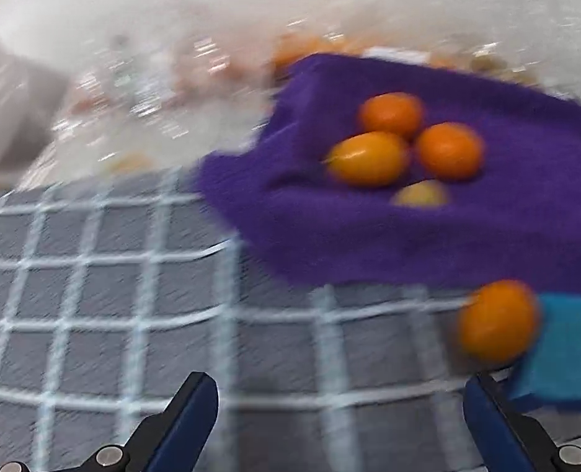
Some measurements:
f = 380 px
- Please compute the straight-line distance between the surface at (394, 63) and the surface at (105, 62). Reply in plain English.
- A straight line from the surface at (394, 63) to the surface at (105, 62) would be 9.4 in long.
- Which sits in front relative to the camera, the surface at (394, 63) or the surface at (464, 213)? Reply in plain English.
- Of the two, the surface at (394, 63) and the surface at (464, 213), the one nearest the camera is the surface at (464, 213).
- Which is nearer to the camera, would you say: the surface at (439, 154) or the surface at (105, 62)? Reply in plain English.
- Looking at the surface at (439, 154) and the surface at (105, 62), what sits nearer the lens is the surface at (439, 154).
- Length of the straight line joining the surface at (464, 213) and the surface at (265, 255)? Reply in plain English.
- The surface at (265, 255) lies at a distance from the surface at (464, 213) of about 3.4 in.
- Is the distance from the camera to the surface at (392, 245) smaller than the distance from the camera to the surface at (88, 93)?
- Yep
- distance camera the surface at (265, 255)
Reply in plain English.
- The distance from the camera to the surface at (265, 255) comes out to 6.4 in.
